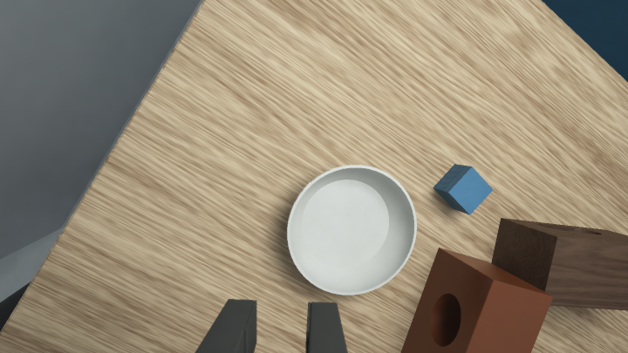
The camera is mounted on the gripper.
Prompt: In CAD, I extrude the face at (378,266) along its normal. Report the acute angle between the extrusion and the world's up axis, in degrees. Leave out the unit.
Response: 58

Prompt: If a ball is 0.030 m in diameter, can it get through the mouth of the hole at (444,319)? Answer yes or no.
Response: Yes.

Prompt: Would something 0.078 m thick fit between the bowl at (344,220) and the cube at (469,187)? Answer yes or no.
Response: No.

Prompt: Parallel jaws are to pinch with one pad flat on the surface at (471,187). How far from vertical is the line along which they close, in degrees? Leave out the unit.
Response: 0

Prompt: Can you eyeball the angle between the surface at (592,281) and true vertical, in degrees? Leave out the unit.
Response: 90

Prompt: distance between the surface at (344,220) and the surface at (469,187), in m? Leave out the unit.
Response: 0.113

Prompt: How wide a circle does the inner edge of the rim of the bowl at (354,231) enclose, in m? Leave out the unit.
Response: 0.107

